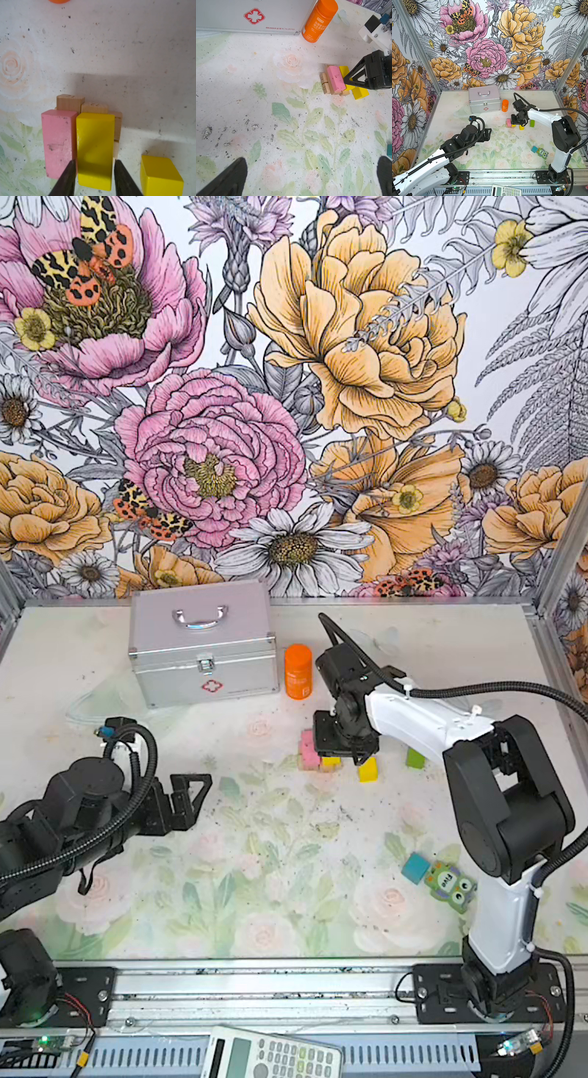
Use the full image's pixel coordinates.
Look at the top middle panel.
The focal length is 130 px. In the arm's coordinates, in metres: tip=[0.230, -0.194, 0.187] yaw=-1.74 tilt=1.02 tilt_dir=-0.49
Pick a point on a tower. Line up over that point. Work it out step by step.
Tower: pixel (333, 81)
Going straight down, the gripper lands at: (265, 165)
Gap right in the picture ≈ 0.128 m
Gap up in the picture ≈ 0.169 m
Picture right, in the arm's axes = (cos(yaw), sin(yaw)) = (cos(-1.74), sin(-1.74)) = (-0.168, -0.986)
Picture up, in the arm's axes = (-sin(yaw), cos(yaw)) = (0.986, -0.168)
Move = gap right × picture right + gap up × picture up = 0.128 × (-0.168, -0.986) + 0.169 × (0.986, -0.168) = (0.145, -0.155) m
Target = tip + move = (0.230, -0.194) + (0.145, -0.155) = (0.375, -0.349) m
Length of the move = √(0.145² + (-0.155)²) = 0.212 m
Already lined up (within 0.02 m)? 0.212 ≥ 0.02, so no
